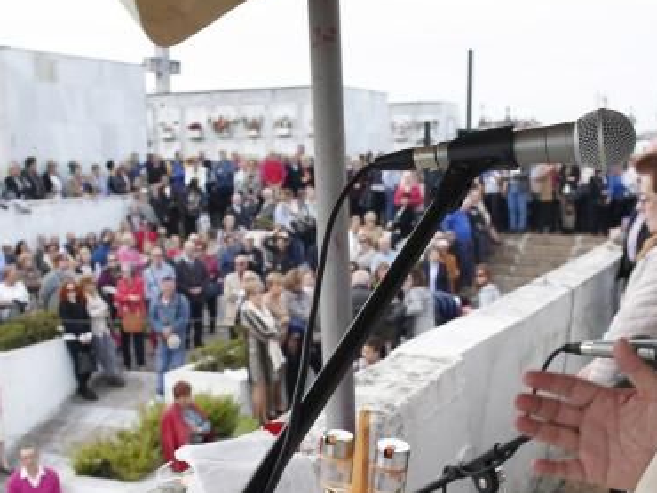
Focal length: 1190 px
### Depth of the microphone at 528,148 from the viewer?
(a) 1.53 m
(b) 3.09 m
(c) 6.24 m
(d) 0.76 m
(d) 0.76 m

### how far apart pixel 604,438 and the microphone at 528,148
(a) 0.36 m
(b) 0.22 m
(a) 0.36 m

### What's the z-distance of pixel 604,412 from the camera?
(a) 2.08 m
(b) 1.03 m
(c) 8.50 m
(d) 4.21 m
(b) 1.03 m

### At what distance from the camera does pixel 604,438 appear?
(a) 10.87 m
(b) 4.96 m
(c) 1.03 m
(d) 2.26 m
(c) 1.03 m

